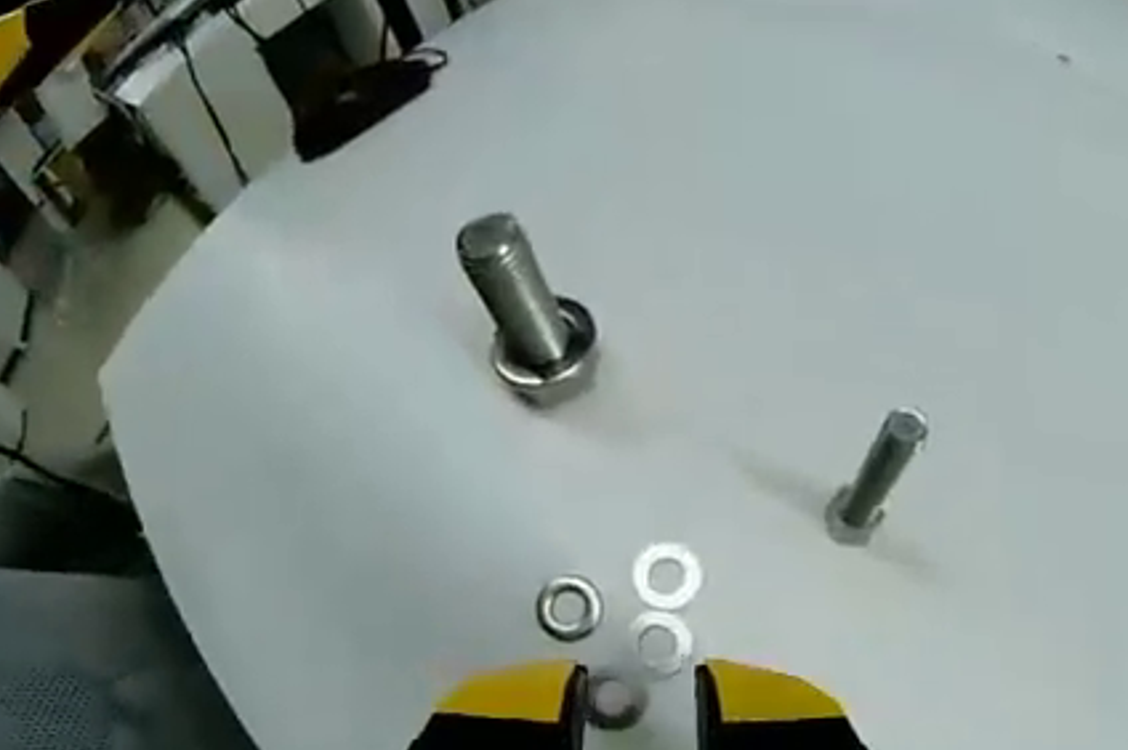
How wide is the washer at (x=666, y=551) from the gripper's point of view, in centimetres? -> 1.9
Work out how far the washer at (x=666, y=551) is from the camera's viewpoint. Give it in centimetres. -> 16.1
